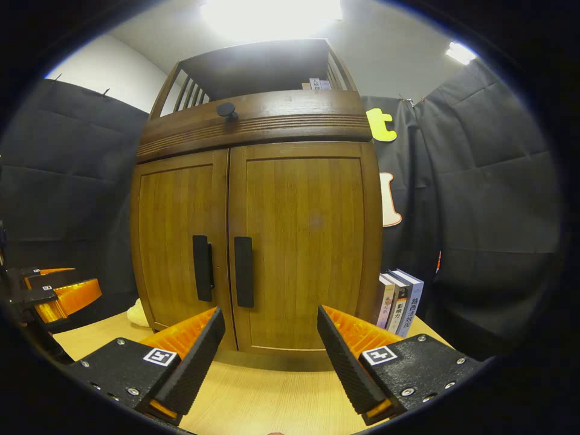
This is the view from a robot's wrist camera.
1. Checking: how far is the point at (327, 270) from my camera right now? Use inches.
Looks like 11.5 in.
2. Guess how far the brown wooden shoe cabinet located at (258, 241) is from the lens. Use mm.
Close to 304 mm.
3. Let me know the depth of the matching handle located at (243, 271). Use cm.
The depth is 29.1 cm.
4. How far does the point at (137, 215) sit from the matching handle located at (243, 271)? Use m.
That's roughly 0.285 m.
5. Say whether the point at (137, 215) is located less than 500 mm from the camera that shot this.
yes
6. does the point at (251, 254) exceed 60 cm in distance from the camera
no
